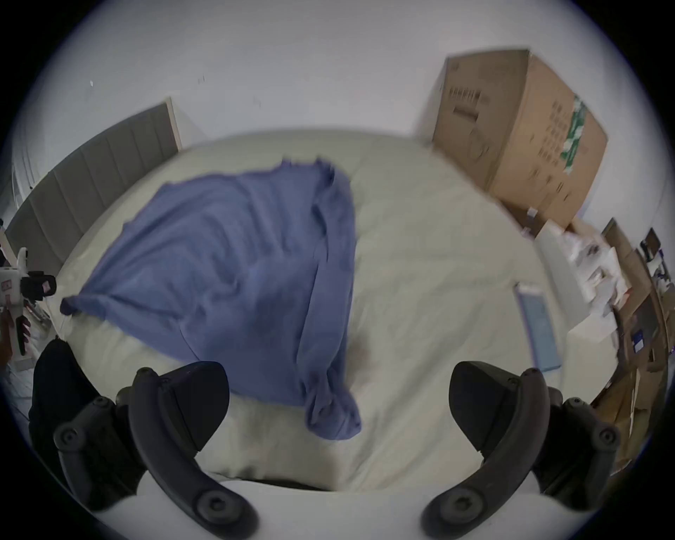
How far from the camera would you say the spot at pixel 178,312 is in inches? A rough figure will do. 8 inches.
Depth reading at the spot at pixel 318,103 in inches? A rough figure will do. 30 inches.
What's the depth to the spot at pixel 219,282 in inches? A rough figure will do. 9 inches.
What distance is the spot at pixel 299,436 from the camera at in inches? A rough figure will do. 5 inches.
